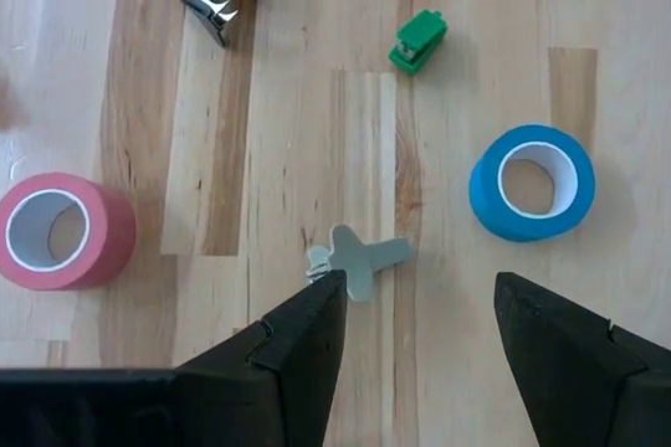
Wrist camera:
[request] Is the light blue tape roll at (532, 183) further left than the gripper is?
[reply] No
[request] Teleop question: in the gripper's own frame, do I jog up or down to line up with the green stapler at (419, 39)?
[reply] up
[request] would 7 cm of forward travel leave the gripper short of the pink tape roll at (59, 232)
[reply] Yes
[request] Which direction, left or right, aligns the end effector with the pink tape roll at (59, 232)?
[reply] left
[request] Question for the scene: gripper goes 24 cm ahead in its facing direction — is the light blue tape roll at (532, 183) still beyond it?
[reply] No
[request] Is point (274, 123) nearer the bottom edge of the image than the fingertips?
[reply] No
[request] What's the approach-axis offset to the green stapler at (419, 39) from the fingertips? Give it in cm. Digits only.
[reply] 15.4
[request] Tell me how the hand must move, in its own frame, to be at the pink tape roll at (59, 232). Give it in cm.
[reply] 19.9 left, 2.5 down, 11.7 forward
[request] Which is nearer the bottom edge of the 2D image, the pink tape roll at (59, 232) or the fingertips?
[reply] The fingertips
